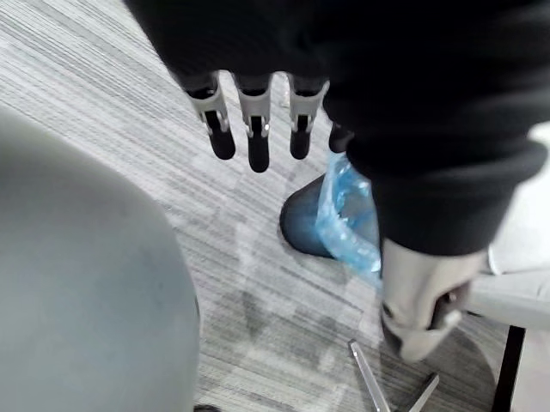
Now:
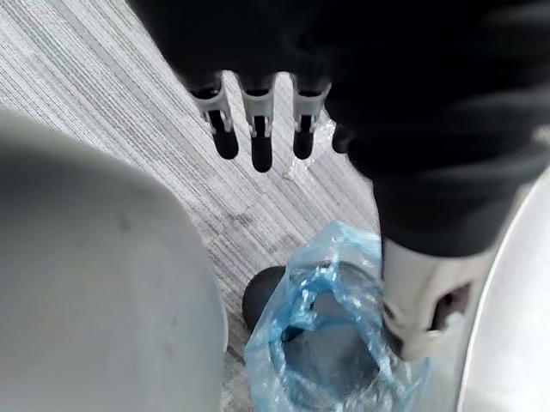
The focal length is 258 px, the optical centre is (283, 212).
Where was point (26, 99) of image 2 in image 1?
[20, 89]
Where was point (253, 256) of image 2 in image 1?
[277, 187]
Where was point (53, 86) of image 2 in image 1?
[41, 70]
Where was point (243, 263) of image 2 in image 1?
[271, 196]
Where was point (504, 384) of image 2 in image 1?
[520, 211]
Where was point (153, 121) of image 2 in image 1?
[146, 82]
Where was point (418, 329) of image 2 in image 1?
on the gripper
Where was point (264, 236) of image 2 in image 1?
[281, 167]
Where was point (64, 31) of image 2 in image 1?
[29, 13]
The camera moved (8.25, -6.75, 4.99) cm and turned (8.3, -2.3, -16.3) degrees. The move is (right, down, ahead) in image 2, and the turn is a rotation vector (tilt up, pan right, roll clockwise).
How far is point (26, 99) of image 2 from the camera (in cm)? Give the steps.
In image 1: (20, 89)
Lens distortion: small
With the camera's turn undone = (20, 89) rotated by (-8.3, 2.3, 16.3) degrees = (92, 76)
Shift in x = 92 - 26 = 66 px
Pixels from centre = 92 - 283 = -191 px
Depth = (focal length * move right - pixels from centre * move ahead) / shift = (258 * 8.25 - (-191) * 4.99) / 66 = (2128.5 - (-953.09)) / 66 = 3081.59 / 66 = 46.7 cm
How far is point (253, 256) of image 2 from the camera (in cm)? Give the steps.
In image 1: (277, 187)
Lens distortion: small
With the camera's turn undone = (277, 187) rotated by (-8.3, 2.3, 16.3) degrees = (289, 225)
Shift in x = 289 - 253 = 36 px
Pixels from centre = 289 - 283 = 6 px
Depth = (focal length * move right - pixels from centre * move ahead) / shift = (258 * 8.25 - 6 * 4.99) / 36 = (2128.5 - 29.94) / 36 = 2098.56 / 36 = 58.3 cm
